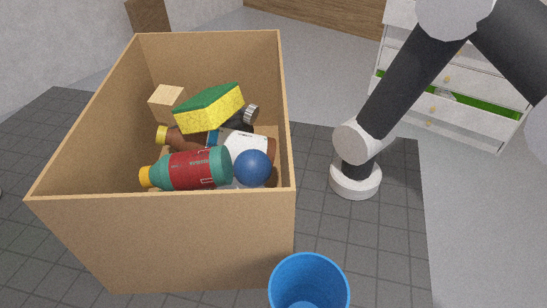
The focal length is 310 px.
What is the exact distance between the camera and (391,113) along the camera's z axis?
427 millimetres

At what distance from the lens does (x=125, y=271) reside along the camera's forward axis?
40.1 cm

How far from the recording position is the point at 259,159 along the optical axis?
0.434m

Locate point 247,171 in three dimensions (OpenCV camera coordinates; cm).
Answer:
(-3.5, 2.5, 42.8)

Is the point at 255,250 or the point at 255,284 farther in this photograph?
the point at 255,284

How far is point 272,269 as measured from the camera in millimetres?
409

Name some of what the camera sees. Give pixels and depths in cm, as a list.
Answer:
- ball (252, 168): 42.8 cm
- cup (308, 296): 42.3 cm
- block (166, 102): 51.5 cm
- bottle (190, 170): 38.5 cm

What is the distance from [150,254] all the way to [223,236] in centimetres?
9.9

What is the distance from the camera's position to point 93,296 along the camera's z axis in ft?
1.469

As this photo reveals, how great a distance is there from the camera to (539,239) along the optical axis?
1353 millimetres

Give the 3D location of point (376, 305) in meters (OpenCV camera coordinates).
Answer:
(0.144, 0.212, 0.429)

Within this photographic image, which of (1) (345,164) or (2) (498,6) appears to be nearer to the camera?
(2) (498,6)

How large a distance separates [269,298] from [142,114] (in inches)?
16.12

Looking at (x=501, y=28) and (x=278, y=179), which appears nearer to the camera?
(x=501, y=28)

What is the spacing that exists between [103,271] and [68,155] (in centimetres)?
15.4

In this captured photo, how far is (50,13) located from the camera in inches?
82.88

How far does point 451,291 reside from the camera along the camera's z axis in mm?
1197

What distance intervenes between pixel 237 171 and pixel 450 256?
1.253m
